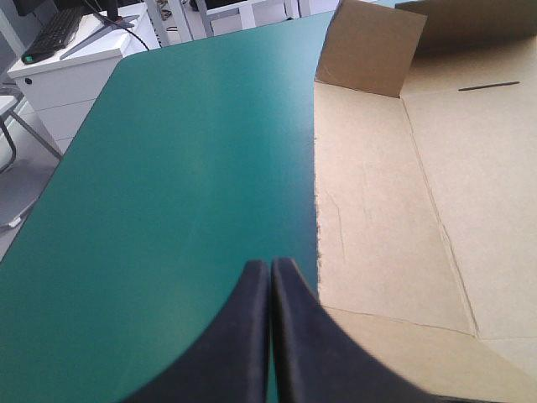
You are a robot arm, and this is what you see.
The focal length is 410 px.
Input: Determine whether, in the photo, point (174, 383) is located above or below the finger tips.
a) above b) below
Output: b)
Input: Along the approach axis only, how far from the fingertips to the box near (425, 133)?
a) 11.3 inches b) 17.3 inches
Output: a)
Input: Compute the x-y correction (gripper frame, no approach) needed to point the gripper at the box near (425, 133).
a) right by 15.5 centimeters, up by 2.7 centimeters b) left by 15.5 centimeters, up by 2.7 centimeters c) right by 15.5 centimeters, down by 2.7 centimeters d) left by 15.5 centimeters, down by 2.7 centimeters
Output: c)
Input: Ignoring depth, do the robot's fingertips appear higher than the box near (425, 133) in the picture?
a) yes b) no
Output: b)
